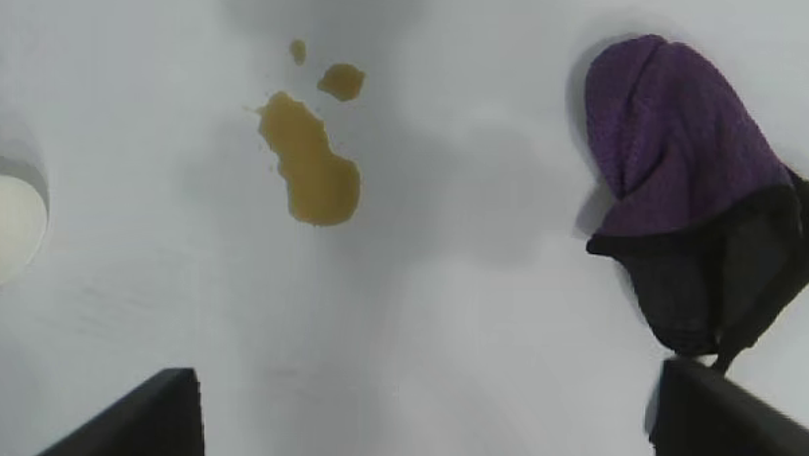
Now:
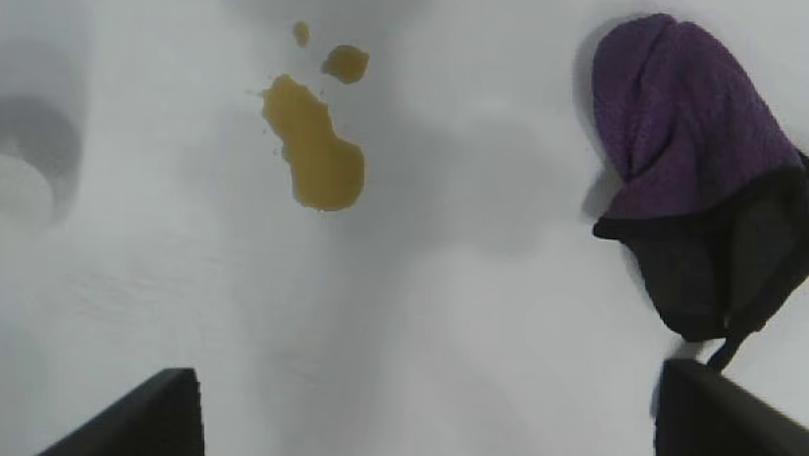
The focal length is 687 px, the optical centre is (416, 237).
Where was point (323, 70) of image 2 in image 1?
[319, 88]
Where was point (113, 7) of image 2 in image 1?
[111, 23]
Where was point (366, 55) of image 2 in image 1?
[362, 74]
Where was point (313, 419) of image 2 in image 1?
[307, 434]
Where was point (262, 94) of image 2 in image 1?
[259, 111]
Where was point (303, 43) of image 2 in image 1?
[300, 61]
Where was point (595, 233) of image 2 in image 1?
[589, 250]
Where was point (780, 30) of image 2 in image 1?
[769, 51]
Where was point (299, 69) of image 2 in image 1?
[295, 86]
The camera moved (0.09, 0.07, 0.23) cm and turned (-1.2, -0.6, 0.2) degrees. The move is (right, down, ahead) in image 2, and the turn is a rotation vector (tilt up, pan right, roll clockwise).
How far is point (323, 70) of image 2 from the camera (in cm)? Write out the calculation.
Same point in image 1: (319, 88)
Lens distortion: small
With the camera's turn undone = (319, 88) rotated by (1.2, 0.6, -0.2) degrees = (325, 73)
Parallax in y = 73 - 70 = 3 px, too small to triangulate
Depth by eye: about 34.2 cm
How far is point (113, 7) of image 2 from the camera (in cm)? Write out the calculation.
Same point in image 1: (111, 23)
Lens distortion: small
With the camera's turn undone = (111, 23) rotated by (1.2, 0.6, -0.2) degrees = (117, 9)
Parallax in x = 117 - 113 = 4 px, too small to triangulate
Depth by eye: about 38.4 cm
